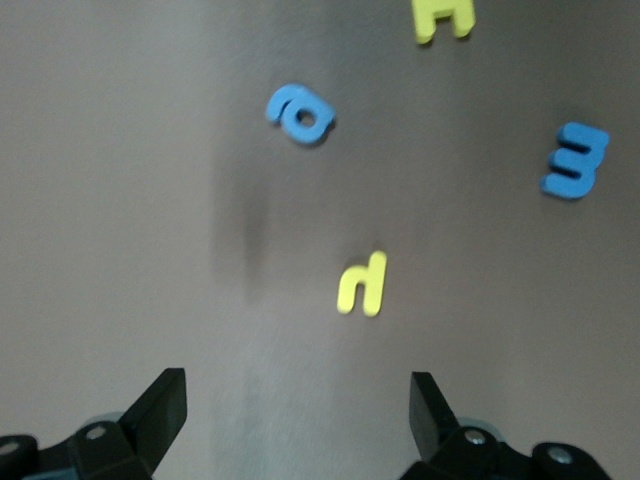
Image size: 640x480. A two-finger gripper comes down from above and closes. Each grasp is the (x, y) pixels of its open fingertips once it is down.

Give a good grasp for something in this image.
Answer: [[546, 237], [597, 85]]

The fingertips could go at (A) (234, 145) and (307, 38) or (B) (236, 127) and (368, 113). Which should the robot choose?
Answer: B

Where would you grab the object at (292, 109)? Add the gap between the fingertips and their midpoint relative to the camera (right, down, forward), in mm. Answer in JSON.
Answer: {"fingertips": [[274, 148], [326, 80]], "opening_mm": 45, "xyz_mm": [-12, -70, 208]}

